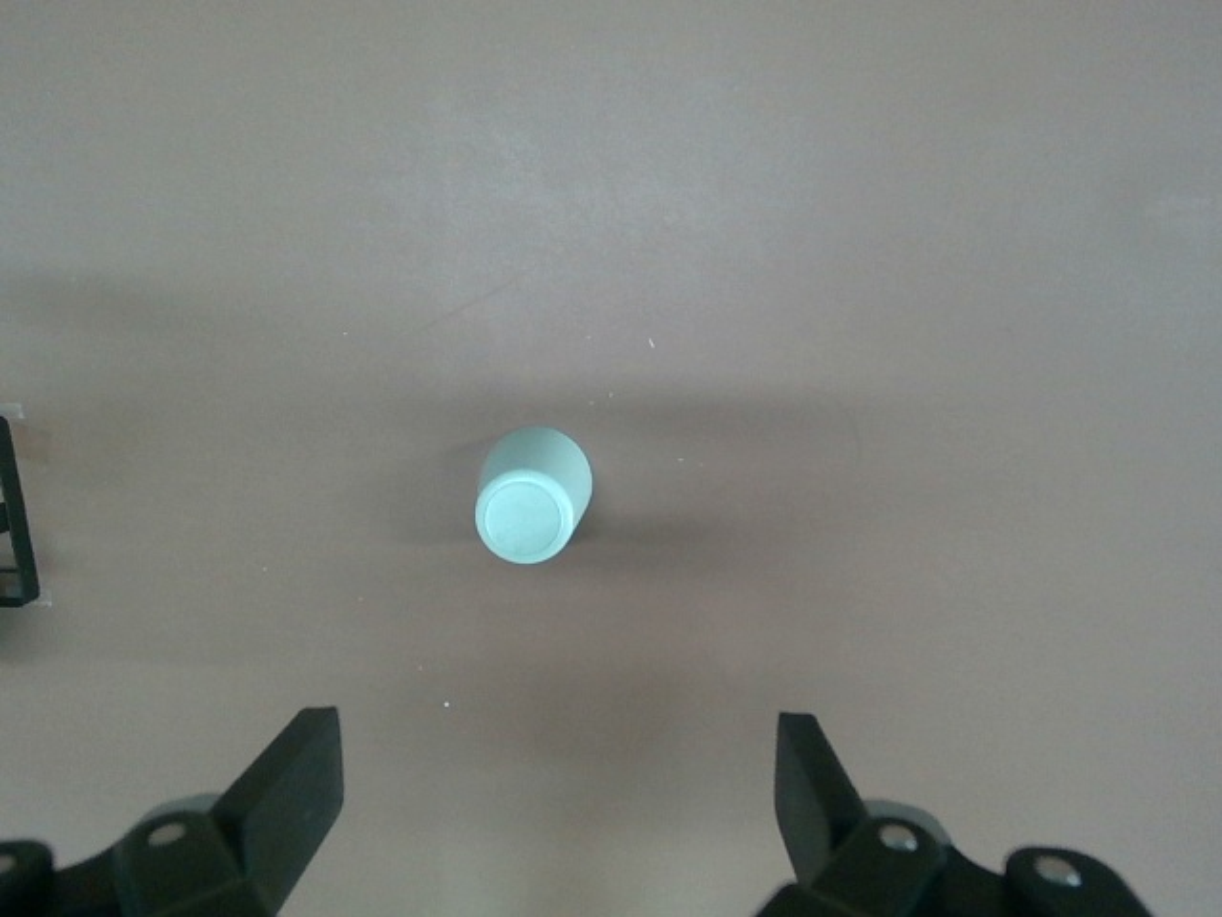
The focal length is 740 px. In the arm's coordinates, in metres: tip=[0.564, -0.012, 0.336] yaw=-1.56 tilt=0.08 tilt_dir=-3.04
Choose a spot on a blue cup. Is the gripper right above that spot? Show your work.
Blue cup: at (537, 478)
Where the gripper would land: (590, 450)
Gap right in the image ≈ -0.028 m
Gap up in the image ≈ 0.000 m
Image right, in the arm's axes = (cos(yaw), sin(yaw)) = (cos(-1.56), sin(-1.56)) = (0.011, -1.000)
Image up, in the arm's axes = (-sin(yaw), cos(yaw)) = (1.000, 0.011)
Move = gap right × image right + gap up × image up = -0.028 × (0.011, -1.000) + 0.000 × (1.000, 0.011) = (0.000, 0.028) m
New position = tip + move = (0.564, -0.012) + (0.000, 0.028) = (0.564, 0.016) m
Length of the move = √(0.000² + 0.028²) = 0.028 m
Lined up (within 0.02 m)? 0.028 ≥ 0.02, so no
